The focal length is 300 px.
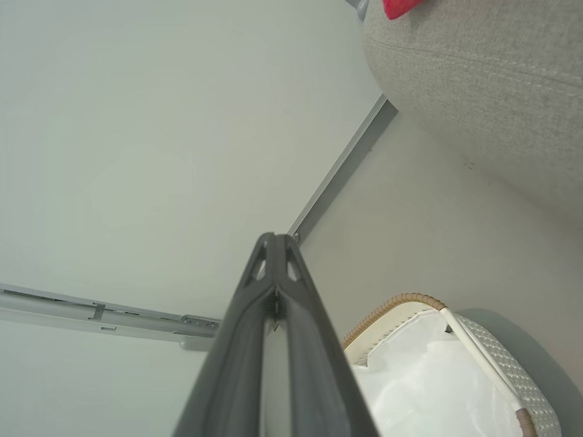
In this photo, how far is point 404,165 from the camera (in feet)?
2.221

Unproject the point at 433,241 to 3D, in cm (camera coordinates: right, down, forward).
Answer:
(25.8, 4.3, 56.4)

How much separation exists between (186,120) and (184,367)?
0.651m

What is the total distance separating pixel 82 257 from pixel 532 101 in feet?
2.953

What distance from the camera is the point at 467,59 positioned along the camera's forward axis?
223 millimetres

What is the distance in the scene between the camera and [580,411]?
1.128 ft

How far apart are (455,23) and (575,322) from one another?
1.249 feet

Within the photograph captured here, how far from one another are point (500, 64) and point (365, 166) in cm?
59.0

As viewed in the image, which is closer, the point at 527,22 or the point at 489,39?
the point at 527,22

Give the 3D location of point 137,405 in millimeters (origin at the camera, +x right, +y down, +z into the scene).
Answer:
(-359, 440, 659)

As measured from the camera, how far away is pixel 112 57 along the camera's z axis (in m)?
0.515

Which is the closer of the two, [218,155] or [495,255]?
[495,255]

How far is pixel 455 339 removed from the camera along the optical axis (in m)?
0.425

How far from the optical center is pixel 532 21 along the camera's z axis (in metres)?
0.176

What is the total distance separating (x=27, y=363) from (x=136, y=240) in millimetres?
356

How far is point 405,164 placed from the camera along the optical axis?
67.6 cm

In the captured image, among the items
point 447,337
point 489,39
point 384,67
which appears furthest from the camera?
point 447,337

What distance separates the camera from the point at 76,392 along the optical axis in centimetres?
60.7

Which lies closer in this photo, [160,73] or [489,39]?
[489,39]

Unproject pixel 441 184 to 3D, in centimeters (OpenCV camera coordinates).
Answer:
(28.2, -6.5, 58.8)

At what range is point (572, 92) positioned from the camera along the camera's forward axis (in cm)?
16.4

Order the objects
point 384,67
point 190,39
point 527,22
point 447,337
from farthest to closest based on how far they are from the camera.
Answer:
point 190,39
point 447,337
point 384,67
point 527,22

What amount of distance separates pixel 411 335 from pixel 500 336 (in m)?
0.118
